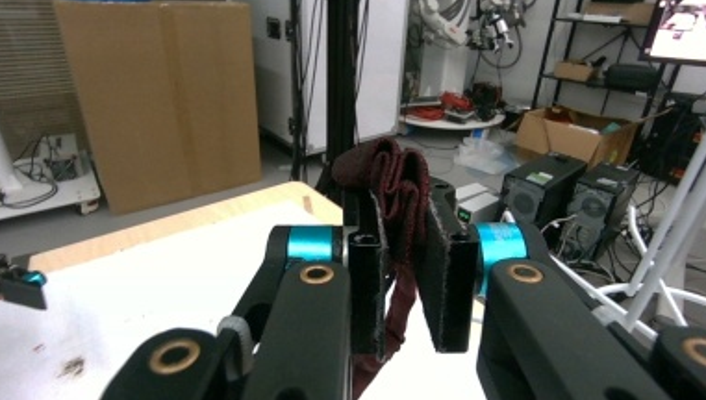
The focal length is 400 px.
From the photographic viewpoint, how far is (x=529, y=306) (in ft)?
0.20

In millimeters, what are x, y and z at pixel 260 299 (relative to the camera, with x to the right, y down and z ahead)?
(-17, 18, 73)

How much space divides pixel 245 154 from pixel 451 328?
2098 millimetres

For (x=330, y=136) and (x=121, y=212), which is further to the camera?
(x=121, y=212)

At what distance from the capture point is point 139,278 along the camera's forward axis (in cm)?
49.8

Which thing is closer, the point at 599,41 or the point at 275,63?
the point at 275,63

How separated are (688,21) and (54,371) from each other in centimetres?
171.9

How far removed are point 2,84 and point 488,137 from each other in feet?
9.44

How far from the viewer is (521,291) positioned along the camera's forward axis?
65 millimetres

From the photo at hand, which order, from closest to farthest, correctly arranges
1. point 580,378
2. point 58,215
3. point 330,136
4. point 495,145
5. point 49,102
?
1. point 580,378
2. point 330,136
3. point 58,215
4. point 49,102
5. point 495,145

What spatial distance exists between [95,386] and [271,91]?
86.20 inches

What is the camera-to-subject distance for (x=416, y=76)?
3.10 m

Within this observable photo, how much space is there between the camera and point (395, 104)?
2632 millimetres

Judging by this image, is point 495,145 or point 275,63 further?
point 495,145

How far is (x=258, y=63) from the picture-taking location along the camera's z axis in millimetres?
2383

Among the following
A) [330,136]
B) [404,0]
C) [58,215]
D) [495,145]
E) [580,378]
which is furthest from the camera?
[495,145]

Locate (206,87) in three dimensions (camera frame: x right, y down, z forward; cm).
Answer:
(-67.3, -51.6, 184.2)

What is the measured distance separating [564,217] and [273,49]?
1707mm

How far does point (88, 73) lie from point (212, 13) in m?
0.56

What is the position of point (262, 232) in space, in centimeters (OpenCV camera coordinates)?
(-13.4, 4.8, 59.8)

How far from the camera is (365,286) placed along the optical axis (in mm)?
83

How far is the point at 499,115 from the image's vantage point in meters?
3.08

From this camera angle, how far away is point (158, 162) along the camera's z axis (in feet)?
6.04
